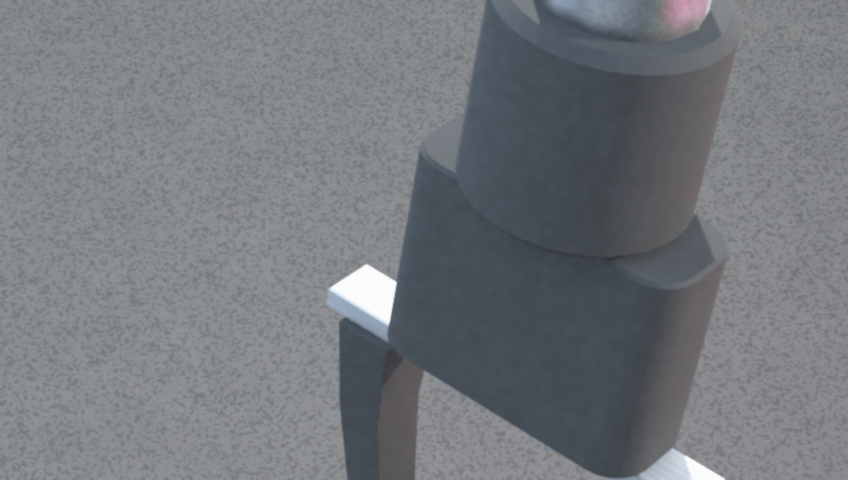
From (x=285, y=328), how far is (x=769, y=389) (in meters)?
0.465

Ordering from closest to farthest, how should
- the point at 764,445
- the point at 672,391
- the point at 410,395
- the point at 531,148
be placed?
the point at 531,148
the point at 672,391
the point at 410,395
the point at 764,445

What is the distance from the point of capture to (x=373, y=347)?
62.0cm

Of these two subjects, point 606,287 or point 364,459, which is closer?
point 606,287

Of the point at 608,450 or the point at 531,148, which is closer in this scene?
the point at 531,148

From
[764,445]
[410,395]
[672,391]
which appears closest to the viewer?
[672,391]

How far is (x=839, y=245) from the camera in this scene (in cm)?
246.5

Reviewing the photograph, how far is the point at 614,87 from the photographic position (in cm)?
51.9

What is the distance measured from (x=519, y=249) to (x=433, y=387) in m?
1.729

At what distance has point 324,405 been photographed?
226.7 cm

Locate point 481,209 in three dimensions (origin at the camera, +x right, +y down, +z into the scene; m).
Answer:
(0.013, -0.007, 0.552)

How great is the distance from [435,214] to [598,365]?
53 millimetres

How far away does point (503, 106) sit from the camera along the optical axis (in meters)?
0.535

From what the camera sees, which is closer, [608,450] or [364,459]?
[608,450]

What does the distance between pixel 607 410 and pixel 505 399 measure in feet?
0.099

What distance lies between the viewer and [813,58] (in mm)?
2718

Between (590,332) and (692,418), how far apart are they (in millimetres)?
1721

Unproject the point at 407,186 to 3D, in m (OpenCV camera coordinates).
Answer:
(-0.017, -0.055, 2.524)

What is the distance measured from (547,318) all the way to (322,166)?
198.5 cm

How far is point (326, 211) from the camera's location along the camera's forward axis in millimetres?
2490

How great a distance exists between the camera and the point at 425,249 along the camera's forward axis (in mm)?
585

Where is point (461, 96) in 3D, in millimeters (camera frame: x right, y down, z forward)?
(41, -156, 2648)

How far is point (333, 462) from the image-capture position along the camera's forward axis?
2.209 meters
